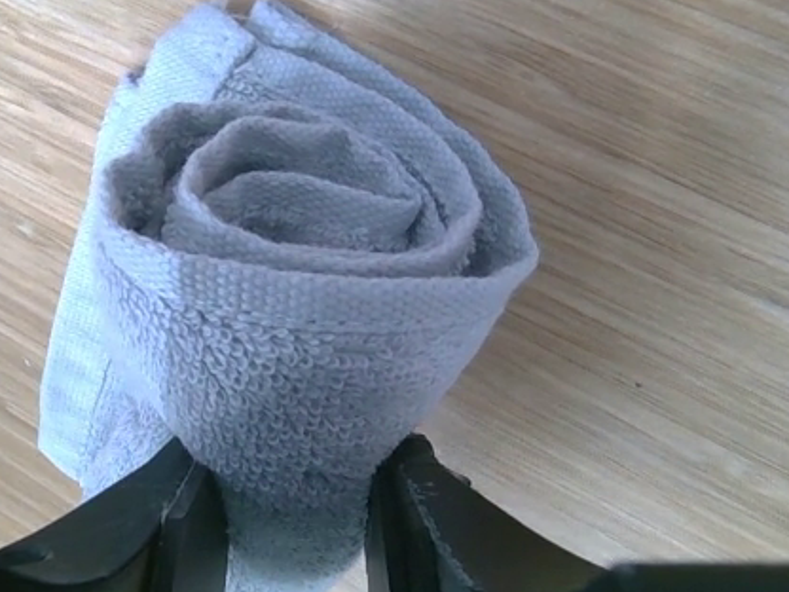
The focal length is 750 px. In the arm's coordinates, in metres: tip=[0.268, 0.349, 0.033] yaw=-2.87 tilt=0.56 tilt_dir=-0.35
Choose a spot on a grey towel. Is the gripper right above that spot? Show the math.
Grey towel: pixel (302, 251)
Where the gripper would land: (341, 365)
Error right in the image ~ 0.016 m, after correcting for the viewing angle (in raw pixels, the point is left of the landing spot)
Error up in the image ~ 0.053 m
Image right, in the arm's axes = (cos(yaw), sin(yaw)) = (cos(-2.87), sin(-2.87)) = (-0.963, -0.268)
Image up, in the arm's axes = (-sin(yaw), cos(yaw)) = (0.268, -0.963)
Move = error right * image right + error up * image up = 0.016 * (-0.963, -0.268) + 0.053 * (0.268, -0.963) = (-0.001, -0.055) m
Target = tip + move = (0.268, 0.349) + (-0.001, -0.055) = (0.267, 0.294) m
Length of the move = sqrt((-0.001)**2 + (-0.055)**2) = 0.055 m
Lined up (within 0.02 m)? 0.055 >= 0.02, so no
